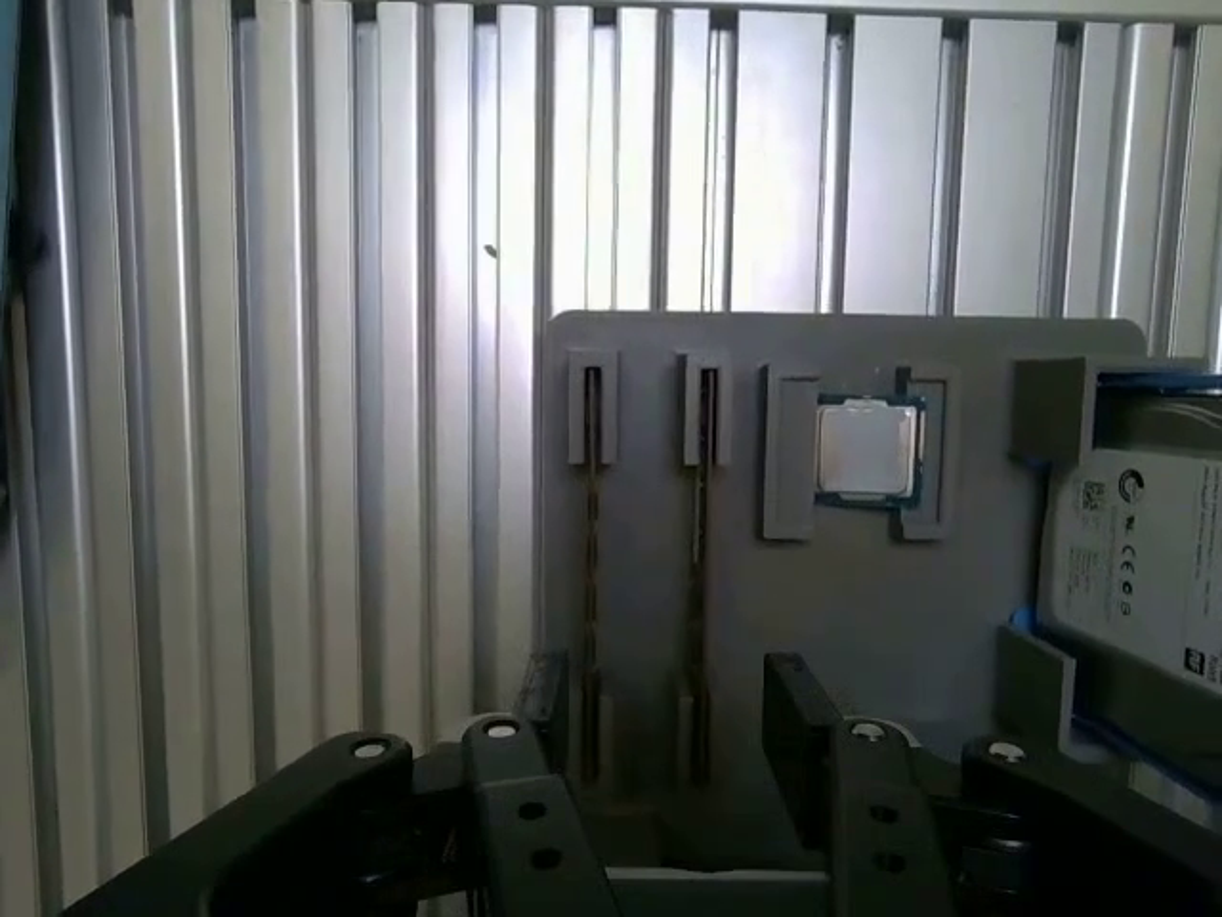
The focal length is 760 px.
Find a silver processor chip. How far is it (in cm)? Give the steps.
Position in the image: (867, 438)
Opposite edges: (816, 448), (919, 448)
Span in pixels = 919 - 816 = 103 px
Physical span ≈ 3.3 cm
Distance = focal length · physical span / span in pixels = 760 · 3.3 / 103 = 24.3 cm
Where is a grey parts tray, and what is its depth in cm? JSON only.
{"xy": [892, 600], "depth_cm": 26.5}
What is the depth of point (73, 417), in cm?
25.9
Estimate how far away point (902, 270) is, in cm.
26.0
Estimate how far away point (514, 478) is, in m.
0.265
